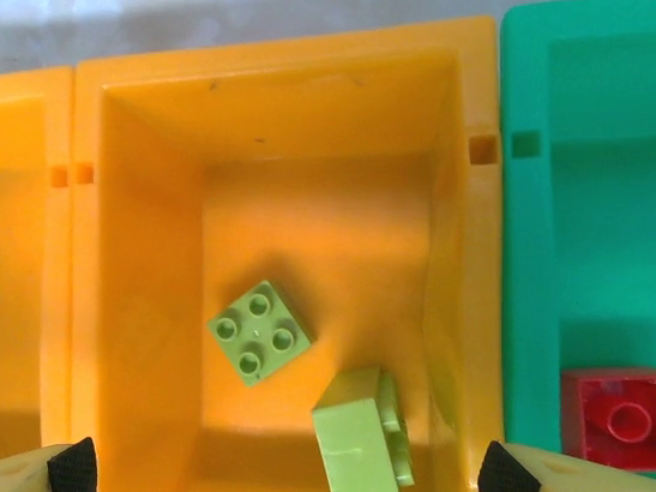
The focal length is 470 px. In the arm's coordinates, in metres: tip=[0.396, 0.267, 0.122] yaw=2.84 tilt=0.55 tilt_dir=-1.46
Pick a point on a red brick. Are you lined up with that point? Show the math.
Red brick: pixel (615, 419)
Going straight down, the gripper lands at: (322, 418)
Offset right in the picture ≈ 0.093 m
Offset up in the picture ≈ -0.007 m
Picture right, in the arm's axes = (cos(yaw), sin(yaw)) = (cos(2.84), sin(2.84)) = (-0.955, 0.297)
Picture up, in the arm's axes = (-sin(yaw), cos(yaw)) = (-0.297, -0.955)
Move = offset right × picture right + offset up × picture up = 0.093 × (-0.955, 0.297) + (-0.007) × (-0.297, -0.955) = (-0.087, 0.034) m
Goal = tip + move = (0.396, 0.267) + (-0.087, 0.034) = (0.309, 0.301) m
Length of the move = √((-0.087)² + 0.034²) = 0.093 m
Lined up (within 0.02 m)? 0.093 ≥ 0.02, so no
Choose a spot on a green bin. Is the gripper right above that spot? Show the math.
Green bin: pixel (607, 177)
Going straight down, the gripper lands at: (322, 418)
Offset right in the picture ≈ 0.101 m
Offset up in the picture ≈ 0.081 m
Picture right, in the arm's axes = (cos(yaw), sin(yaw)) = (cos(2.84), sin(2.84)) = (-0.955, 0.297)
Picture up, in the arm's axes = (-sin(yaw), cos(yaw)) = (-0.297, -0.955)
Move = offset right × picture right + offset up × picture up = 0.101 × (-0.955, 0.297) + 0.081 × (-0.297, -0.955) = (-0.121, -0.047) m
Goal = tip + move = (0.396, 0.267) + (-0.121, -0.047) = (0.275, 0.220) m
Length of the move = √((-0.121)² + (-0.047)²) = 0.130 m
Lined up (within 0.02 m)? 0.130 ≥ 0.02, so no
